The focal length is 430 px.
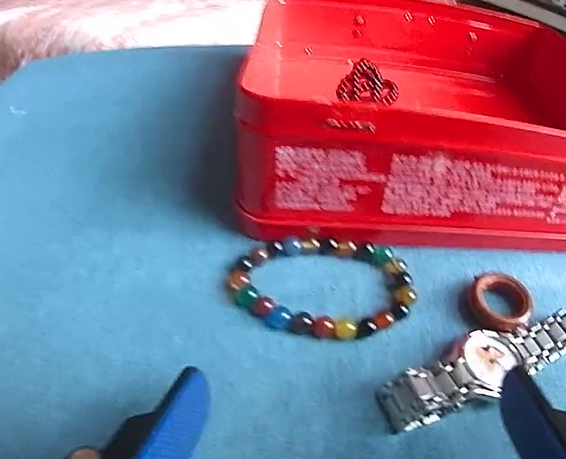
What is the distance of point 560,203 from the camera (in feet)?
0.545

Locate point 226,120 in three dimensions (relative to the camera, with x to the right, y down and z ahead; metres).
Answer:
(-0.037, -0.069, 0.268)

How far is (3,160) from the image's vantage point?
0.781 ft

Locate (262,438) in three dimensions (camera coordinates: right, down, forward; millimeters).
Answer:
(-8, 64, 123)

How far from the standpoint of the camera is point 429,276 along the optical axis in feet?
0.573

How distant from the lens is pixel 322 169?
16.2 cm

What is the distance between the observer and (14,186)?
217 mm

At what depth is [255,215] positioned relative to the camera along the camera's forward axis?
180 mm

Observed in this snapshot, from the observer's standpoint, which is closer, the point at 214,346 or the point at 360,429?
the point at 360,429

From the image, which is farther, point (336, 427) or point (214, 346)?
point (214, 346)

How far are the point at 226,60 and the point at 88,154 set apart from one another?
165 millimetres

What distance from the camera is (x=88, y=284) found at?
166 mm

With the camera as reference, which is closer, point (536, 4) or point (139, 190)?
point (139, 190)

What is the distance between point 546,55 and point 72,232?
1.238 ft

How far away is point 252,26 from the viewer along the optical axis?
0.717 metres

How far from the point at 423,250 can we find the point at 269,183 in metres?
0.076

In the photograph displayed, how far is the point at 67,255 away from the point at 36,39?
70.9cm

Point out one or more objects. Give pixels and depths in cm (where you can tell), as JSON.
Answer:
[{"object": "brown ring", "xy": [503, 299]}, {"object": "multicoloured bead bracelet", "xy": [322, 287]}, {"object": "open red tin box", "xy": [459, 186], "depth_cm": 16.3}, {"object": "blue table", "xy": [3, 259], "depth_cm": 17.5}, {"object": "silver watch", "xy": [477, 368], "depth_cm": 13.2}]
